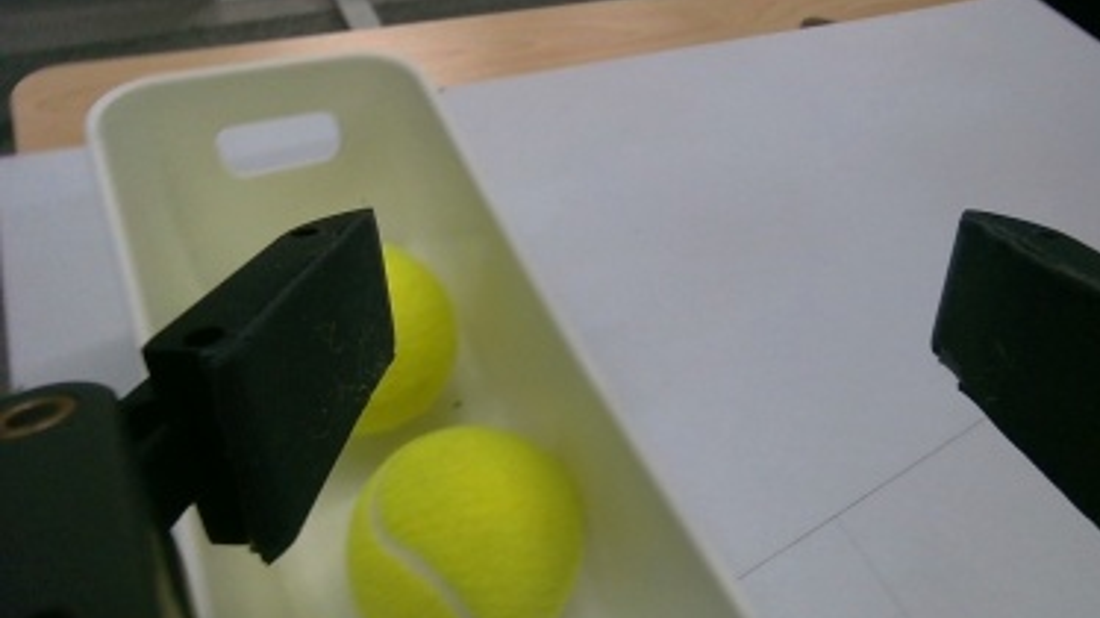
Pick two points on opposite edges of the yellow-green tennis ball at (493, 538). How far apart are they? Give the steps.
Actual span ≈ 6.5 cm
Opposite edges: (348, 538), (583, 538)
Apparent span = 583 − 348 = 235 px
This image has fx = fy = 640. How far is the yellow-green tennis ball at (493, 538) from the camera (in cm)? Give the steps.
Depth = focal length × actual span ÷ apparent span = 640 × 6.5 ÷ 235 = 17.7 cm
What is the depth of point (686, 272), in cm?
31.8
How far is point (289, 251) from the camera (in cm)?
8.0
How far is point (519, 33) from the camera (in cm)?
45.8
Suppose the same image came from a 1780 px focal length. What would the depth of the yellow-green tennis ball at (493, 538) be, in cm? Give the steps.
Depth = focal length × actual span ÷ apparent span = 1780 × 6.5 ÷ 235 = 49.2 cm
